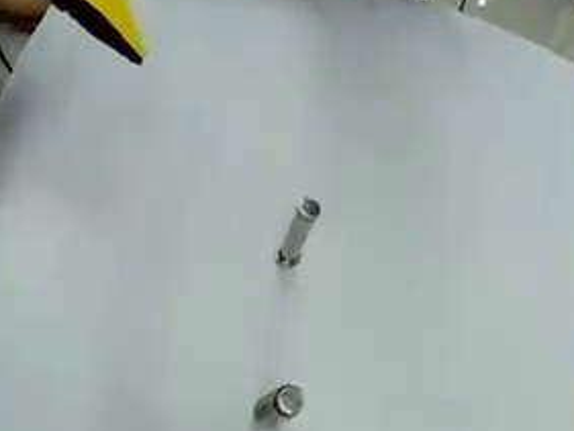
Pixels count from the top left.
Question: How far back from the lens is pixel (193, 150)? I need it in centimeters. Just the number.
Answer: 29.6

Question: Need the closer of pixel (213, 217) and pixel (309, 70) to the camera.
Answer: pixel (213, 217)

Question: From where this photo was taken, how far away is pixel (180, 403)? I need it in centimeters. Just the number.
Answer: 21.0

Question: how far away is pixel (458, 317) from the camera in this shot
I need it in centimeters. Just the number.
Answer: 27.2

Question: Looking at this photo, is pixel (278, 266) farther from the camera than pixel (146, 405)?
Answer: yes

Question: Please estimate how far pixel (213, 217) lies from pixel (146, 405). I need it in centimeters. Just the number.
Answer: 12.3

